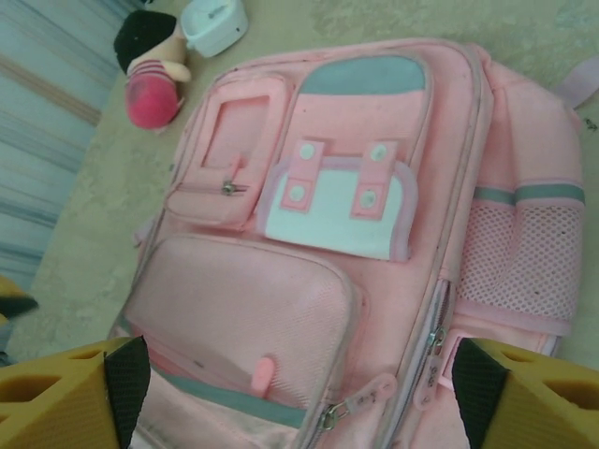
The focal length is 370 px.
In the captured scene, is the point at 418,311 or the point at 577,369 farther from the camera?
the point at 418,311

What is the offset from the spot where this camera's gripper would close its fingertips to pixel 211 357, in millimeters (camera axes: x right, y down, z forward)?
(-65, 61, 170)

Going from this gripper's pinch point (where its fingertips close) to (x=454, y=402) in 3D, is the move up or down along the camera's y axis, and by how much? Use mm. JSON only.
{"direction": "down", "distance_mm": 73}

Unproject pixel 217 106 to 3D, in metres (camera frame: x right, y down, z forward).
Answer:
(-0.088, -0.124, 0.386)

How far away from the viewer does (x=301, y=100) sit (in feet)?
1.041

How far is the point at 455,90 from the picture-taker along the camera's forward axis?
245mm

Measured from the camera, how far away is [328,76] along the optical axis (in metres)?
0.306

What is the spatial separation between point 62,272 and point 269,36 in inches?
19.39

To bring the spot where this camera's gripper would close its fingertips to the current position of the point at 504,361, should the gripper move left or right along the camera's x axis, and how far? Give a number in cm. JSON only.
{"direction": "right", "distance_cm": 4.2}

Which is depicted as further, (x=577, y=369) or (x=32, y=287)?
(x=32, y=287)

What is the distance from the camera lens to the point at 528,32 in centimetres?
30.8

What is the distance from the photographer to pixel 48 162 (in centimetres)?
66.4

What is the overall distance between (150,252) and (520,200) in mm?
319

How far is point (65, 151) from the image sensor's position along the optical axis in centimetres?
68.4

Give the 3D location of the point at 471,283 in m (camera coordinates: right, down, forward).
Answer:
(0.107, 0.038, 0.229)

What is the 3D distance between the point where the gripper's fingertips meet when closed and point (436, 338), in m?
0.152

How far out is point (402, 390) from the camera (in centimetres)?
21.8

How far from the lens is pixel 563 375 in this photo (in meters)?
0.071

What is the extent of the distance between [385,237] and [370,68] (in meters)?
0.140

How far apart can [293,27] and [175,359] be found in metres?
0.412

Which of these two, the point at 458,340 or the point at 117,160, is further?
the point at 117,160

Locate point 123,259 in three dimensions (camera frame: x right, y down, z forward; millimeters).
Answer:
(-253, 51, 516)

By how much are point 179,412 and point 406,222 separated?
0.205 metres

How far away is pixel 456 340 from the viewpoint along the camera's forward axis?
22.1 cm

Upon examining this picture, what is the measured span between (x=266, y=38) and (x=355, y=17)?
132 mm

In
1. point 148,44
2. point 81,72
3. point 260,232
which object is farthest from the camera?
point 81,72

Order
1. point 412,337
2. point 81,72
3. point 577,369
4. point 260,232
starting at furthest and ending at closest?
point 81,72 > point 260,232 > point 412,337 > point 577,369
